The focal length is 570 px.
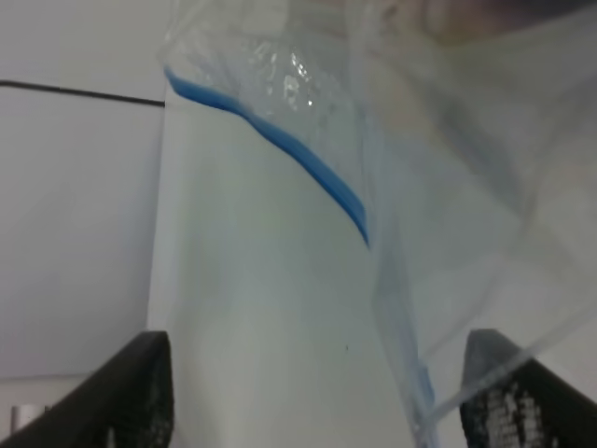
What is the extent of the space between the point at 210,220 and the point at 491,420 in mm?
433

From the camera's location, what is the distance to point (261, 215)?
0.41 meters

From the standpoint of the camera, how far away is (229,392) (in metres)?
0.45

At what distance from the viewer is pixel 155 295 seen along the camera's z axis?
0.66m

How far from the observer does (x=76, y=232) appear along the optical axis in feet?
2.33

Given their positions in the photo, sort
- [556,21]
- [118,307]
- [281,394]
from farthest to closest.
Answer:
[118,307], [281,394], [556,21]

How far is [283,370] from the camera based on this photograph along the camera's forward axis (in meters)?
0.37

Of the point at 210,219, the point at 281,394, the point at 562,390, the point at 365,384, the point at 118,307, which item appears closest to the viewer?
the point at 562,390

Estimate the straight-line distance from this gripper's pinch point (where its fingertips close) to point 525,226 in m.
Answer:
0.12

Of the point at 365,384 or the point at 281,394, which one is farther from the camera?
the point at 281,394

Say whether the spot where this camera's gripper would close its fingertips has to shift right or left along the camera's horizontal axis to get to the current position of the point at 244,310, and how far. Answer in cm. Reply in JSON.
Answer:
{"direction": "left", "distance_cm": 4.5}

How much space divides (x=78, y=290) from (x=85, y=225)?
9.1 centimetres

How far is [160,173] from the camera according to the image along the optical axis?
0.67 meters

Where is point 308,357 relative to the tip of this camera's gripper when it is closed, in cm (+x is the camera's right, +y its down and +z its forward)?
(0.2, 5.0, 22.1)

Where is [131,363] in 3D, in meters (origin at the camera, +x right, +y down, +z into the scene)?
(-0.026, 0.022, 0.089)

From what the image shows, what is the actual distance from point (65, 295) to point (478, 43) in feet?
2.13

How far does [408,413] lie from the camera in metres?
0.26

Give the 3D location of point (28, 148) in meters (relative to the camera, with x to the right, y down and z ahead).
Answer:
(-0.314, -0.087, 0.662)

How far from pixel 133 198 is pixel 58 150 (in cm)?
10.3

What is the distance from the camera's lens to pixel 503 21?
21.7 cm

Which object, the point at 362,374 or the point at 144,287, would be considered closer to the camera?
the point at 362,374

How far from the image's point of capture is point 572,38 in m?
0.19

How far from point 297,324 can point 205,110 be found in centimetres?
25.8

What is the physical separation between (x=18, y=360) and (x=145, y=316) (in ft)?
0.55

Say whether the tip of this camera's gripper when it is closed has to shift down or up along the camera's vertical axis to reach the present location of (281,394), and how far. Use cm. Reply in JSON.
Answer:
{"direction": "down", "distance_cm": 8.1}

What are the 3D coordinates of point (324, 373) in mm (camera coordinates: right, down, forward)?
(13, 85, 325)

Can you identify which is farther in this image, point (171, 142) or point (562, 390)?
point (171, 142)
